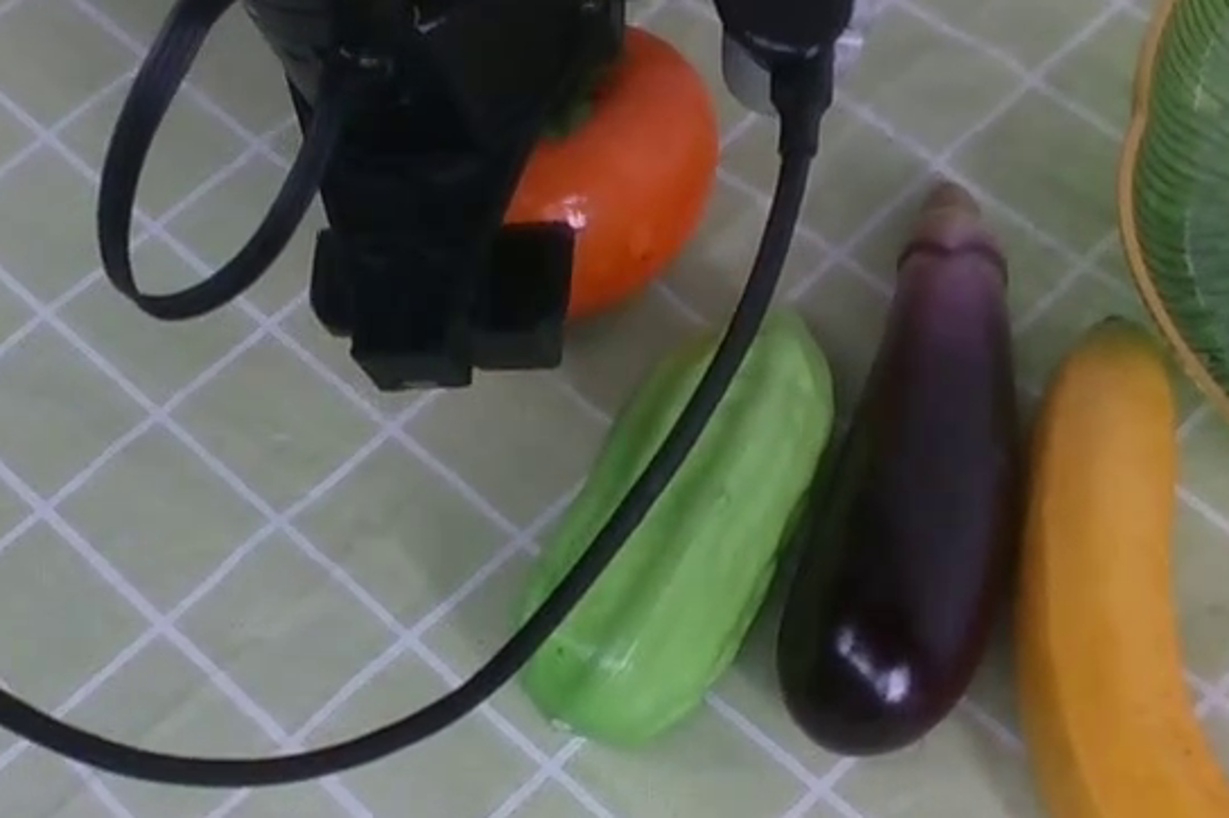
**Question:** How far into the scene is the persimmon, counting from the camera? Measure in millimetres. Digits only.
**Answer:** 489

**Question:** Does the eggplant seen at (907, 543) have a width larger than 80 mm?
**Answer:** No.

